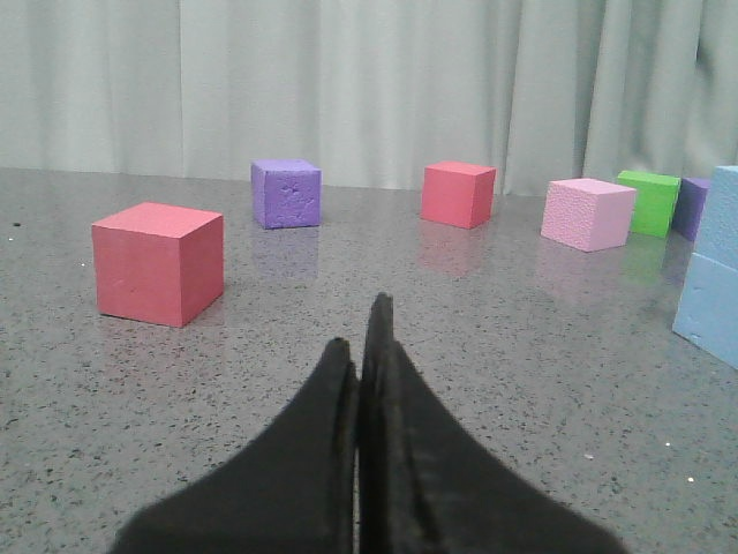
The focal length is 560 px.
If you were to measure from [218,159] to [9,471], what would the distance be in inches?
22.97

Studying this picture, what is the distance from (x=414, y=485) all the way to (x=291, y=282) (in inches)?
15.27

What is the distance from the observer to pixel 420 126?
2.524 ft

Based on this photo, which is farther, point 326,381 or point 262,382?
point 262,382

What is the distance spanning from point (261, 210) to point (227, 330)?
0.239 meters

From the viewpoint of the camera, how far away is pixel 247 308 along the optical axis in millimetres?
396

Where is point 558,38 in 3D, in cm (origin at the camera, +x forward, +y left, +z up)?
(73.2, -24.3, 27.3)

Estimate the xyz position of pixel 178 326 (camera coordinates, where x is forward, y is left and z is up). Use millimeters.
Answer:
(362, 122, -48)

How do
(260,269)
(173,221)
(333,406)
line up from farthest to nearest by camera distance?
(260,269) > (173,221) > (333,406)

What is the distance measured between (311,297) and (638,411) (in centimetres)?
22.5

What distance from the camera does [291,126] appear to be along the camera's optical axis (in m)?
0.765

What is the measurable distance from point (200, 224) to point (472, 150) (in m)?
0.498

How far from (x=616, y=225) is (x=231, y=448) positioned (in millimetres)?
465

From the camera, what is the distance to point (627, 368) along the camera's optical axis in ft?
1.147

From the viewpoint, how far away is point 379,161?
784 mm

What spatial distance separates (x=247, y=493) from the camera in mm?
59

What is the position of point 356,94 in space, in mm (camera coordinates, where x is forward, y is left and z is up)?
(755, 17, 210)

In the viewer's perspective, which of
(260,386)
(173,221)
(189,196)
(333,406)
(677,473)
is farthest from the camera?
(189,196)

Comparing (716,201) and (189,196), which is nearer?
(716,201)

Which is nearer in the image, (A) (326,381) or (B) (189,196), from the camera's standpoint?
(A) (326,381)

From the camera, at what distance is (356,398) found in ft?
0.357

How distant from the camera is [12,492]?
224 millimetres

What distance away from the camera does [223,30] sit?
72.4 cm
